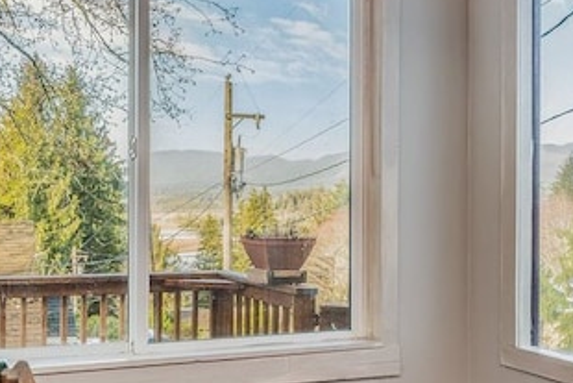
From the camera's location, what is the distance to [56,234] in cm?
242

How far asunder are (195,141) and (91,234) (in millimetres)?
489

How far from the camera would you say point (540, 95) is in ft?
9.15

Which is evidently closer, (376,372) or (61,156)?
(61,156)

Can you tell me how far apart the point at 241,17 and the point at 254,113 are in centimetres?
35

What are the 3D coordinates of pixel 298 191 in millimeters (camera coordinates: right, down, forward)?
(41, -1, 2841)

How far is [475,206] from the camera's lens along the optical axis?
2.99 metres

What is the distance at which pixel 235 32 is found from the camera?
270 centimetres

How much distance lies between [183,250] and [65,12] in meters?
0.91

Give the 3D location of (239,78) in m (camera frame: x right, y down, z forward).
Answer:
(-0.17, -0.41, 2.71)

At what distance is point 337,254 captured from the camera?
9.59 feet

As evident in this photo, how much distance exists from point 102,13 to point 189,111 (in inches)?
17.6

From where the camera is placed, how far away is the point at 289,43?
2.81m

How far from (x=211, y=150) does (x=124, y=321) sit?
2.19 ft

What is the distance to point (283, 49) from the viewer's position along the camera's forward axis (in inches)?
110

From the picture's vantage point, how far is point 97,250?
2.48 meters

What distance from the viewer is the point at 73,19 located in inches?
95.7

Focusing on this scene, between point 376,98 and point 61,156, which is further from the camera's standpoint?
point 376,98

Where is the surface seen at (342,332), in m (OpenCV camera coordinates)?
(0.21, 0.54, 2.91)

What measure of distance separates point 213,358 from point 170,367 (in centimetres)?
15
